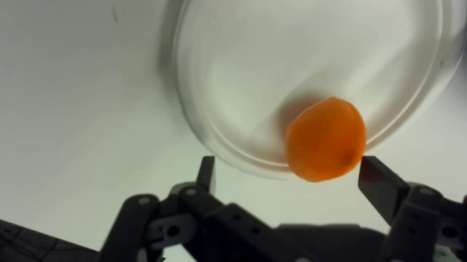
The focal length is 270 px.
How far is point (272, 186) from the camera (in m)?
0.237
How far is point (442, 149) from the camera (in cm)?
23.4
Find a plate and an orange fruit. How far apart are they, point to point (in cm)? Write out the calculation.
Plate: pixel (255, 73), depth ≈ 17.3 cm
Orange fruit: pixel (326, 140), depth ≈ 16.6 cm
Offset in the image plane ≈ 6.1 cm
Depth offset = 17.3 - 16.6 = 0.7 cm
Total distance = √(offset in the image plane² + depth offset²) = √(6.1² + 0.7²) = 6.1 cm
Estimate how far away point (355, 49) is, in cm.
17.2
